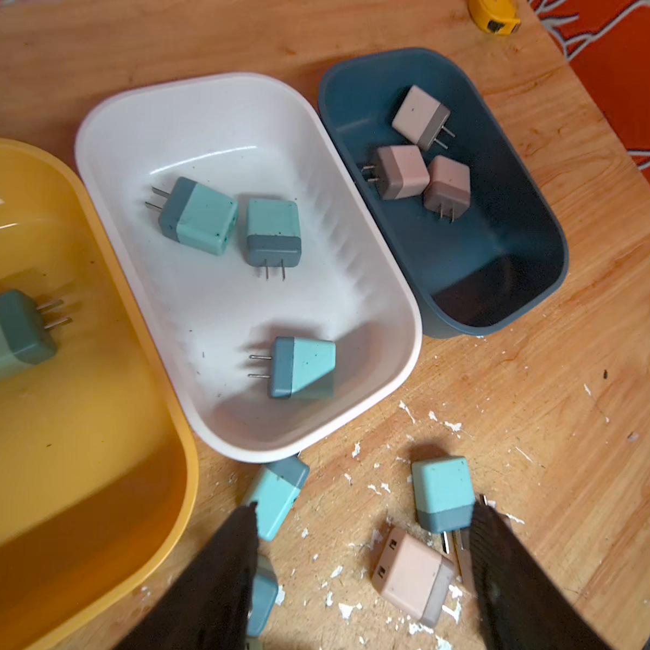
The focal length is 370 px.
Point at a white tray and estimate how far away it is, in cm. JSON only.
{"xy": [232, 132], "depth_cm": 30.4}
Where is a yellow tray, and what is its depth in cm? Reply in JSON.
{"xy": [14, 494], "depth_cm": 21.6}
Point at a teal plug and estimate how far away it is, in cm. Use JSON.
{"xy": [301, 358], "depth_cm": 26.4}
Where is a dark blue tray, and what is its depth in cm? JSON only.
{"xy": [481, 267], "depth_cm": 37.1}
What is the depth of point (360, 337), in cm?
31.0
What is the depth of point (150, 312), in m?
0.21
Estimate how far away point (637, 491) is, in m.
0.36
